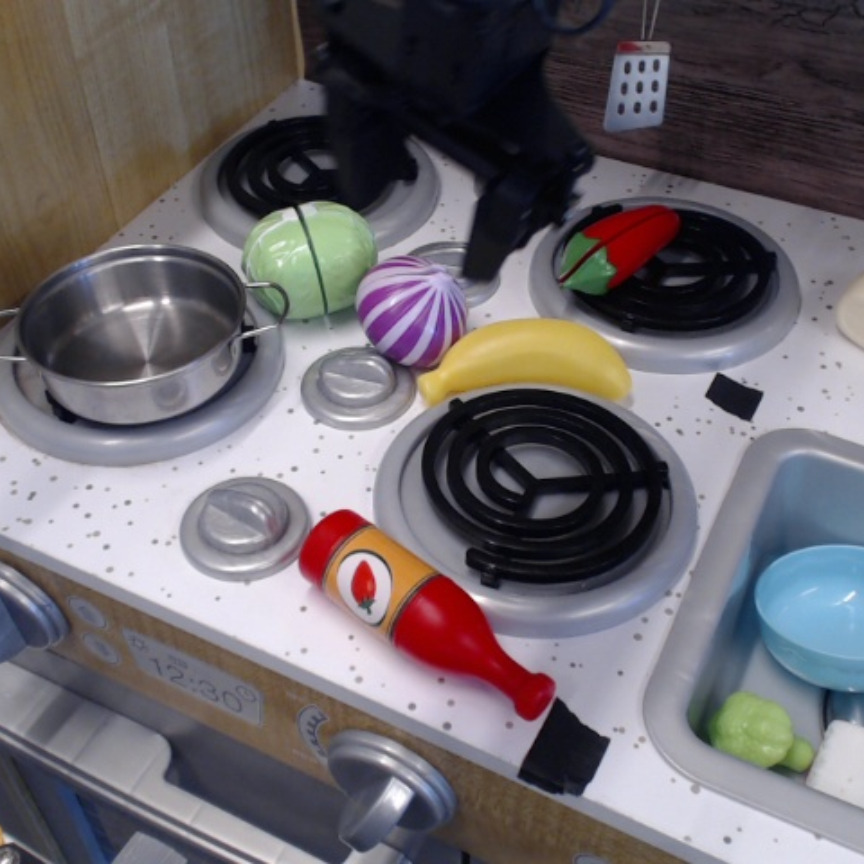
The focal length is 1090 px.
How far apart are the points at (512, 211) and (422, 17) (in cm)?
6.2
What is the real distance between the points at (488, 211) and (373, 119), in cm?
5.8
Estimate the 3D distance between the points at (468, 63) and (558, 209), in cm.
5.3
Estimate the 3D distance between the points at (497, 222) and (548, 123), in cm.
3.4
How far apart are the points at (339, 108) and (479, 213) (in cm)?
5.9
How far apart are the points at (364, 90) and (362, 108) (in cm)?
0.6
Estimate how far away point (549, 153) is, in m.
0.322
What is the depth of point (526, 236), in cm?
37.7
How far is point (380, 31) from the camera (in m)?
0.340
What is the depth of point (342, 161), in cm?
37.6
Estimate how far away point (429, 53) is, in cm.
31.7
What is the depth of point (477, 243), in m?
0.359
